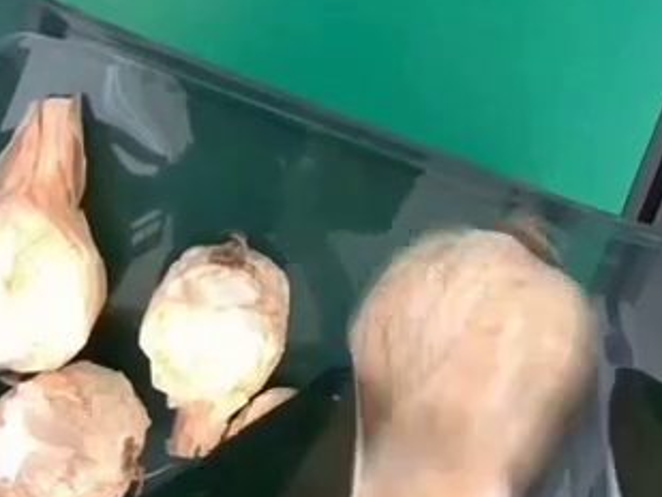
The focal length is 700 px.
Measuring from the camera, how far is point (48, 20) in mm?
218

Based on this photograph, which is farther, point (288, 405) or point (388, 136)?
point (388, 136)

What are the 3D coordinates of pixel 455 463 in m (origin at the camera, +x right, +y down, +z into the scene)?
(0.021, 0.037, 0.115)

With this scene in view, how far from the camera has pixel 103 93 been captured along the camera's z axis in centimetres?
22.0

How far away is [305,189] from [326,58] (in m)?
0.045

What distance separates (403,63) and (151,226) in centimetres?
10.0

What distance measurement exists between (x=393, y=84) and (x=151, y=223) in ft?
0.304

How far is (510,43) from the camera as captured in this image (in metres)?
0.242

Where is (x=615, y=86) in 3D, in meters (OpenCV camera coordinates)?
(0.106, -0.060, 0.252)

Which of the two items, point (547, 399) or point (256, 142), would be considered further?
point (256, 142)

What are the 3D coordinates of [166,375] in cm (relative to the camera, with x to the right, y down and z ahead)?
(-4.5, 3.5, 19.4)

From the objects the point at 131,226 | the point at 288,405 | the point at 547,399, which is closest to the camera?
the point at 288,405

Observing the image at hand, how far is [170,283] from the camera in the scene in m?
0.195

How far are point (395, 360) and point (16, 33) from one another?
16.7 cm

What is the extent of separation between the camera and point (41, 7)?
0.710 feet

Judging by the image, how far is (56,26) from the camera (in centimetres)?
21.8

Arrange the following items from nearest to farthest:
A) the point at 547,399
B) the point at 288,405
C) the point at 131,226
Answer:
the point at 288,405, the point at 547,399, the point at 131,226

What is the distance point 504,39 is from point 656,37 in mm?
61

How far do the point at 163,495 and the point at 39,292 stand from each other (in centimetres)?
11.9

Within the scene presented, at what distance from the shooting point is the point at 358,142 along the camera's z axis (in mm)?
228

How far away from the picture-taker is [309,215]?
22.9 centimetres

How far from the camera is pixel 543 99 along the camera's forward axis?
249 millimetres
